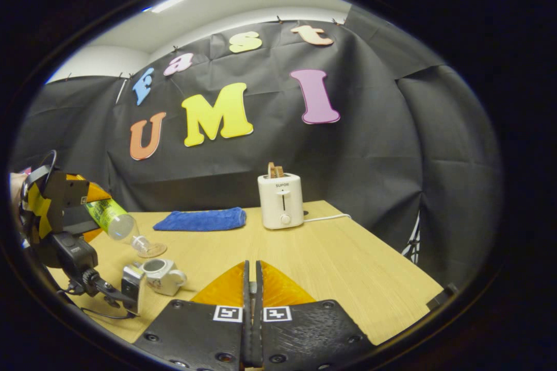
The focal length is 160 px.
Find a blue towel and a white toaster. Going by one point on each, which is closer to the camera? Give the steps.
Blue towel: pixel (215, 219), depth: about 56.2 cm
White toaster: pixel (280, 189), depth: about 44.0 cm
Comparison: 44.0 < 56.2
Closer: white toaster
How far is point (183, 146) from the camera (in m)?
0.734
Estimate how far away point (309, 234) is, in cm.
40.1
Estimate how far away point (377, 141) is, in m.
0.510
